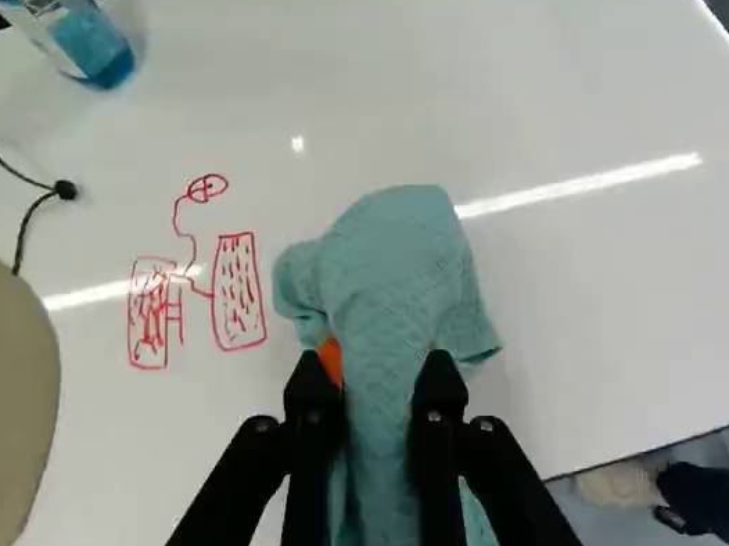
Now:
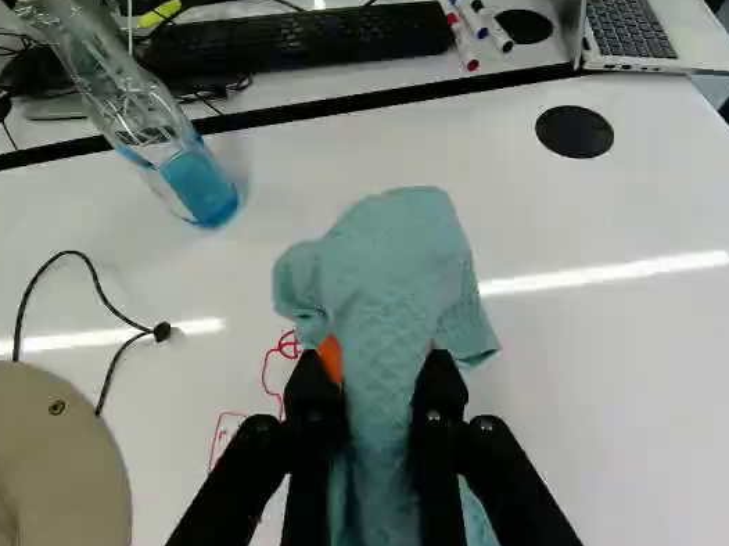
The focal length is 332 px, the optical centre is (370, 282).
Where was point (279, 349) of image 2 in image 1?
[188, 196]
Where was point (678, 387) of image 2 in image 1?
[576, 190]
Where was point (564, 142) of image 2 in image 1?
out of view
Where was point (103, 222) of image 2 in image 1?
out of view
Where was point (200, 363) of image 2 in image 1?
[110, 217]
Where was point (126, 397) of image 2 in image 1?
[41, 255]
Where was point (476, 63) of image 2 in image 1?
out of view
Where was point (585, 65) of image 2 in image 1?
out of view
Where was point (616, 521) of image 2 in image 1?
[508, 307]
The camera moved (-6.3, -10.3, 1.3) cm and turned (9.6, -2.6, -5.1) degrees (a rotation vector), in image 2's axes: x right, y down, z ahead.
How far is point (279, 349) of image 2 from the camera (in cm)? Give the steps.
Same point in image 1: (188, 196)
Lens distortion: small
Without the rotation = (188, 196) rotated by (-9.6, 2.6, 5.1) degrees = (218, 240)
Shift in y = 240 - 349 = -109 px
Pixels from centre = 240 - 282 = -42 px
Depth = (focal length * move down - pixels from centre * move ahead) / shift = (332 * (-10.3) - (-42) * 1.3) / (-109) = (-3419.6 - (-54.6)) / (-109) = -3365 / (-109) = 30.9 cm
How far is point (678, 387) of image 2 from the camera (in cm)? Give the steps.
Same point in image 1: (576, 190)
Lens distortion: small
Without the rotation = (576, 190) rotated by (-9.6, 2.6, 5.1) degrees = (596, 265)
Shift in y = 265 - 387 = -122 px
Pixels from centre = 265 - 282 = -17 px
Depth = (focal length * move down - pixels from centre * move ahead) / shift = (332 * (-10.3) - (-17) * 1.3) / (-122) = (-3419.6 - (-22.1)) / (-122) = -3397.5 / (-122) = 27.8 cm
